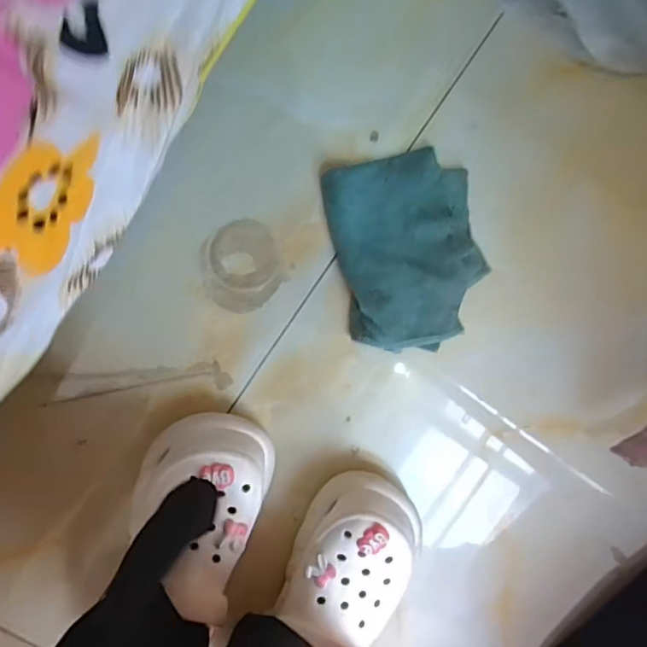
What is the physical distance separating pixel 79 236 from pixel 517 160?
44.0 centimetres

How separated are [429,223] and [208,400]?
0.826ft

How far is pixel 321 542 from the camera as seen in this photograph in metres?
0.451

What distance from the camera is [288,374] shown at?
1.602 feet

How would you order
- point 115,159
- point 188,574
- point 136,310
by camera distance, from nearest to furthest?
point 115,159 → point 188,574 → point 136,310

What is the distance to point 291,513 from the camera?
503 millimetres

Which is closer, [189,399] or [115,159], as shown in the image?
[115,159]

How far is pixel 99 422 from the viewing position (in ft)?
1.565

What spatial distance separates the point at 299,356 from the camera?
1.593 feet

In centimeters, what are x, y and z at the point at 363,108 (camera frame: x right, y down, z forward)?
(3.4, -18.4, 45.9)

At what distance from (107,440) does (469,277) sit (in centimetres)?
35.3

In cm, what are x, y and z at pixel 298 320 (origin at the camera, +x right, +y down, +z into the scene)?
(-2.3, -0.3, 48.2)

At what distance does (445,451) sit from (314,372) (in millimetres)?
147

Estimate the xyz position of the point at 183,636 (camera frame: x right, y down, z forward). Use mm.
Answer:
(-104, 232, 397)

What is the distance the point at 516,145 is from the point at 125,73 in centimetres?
43.3

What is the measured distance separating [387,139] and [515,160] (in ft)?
0.390

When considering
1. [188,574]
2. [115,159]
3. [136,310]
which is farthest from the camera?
[136,310]

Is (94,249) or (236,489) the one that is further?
(236,489)

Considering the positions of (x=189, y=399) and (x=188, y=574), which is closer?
(x=188, y=574)

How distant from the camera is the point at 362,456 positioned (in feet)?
1.644

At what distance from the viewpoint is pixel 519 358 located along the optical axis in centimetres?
50.7

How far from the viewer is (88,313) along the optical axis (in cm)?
46.1

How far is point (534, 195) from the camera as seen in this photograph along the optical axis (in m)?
0.490
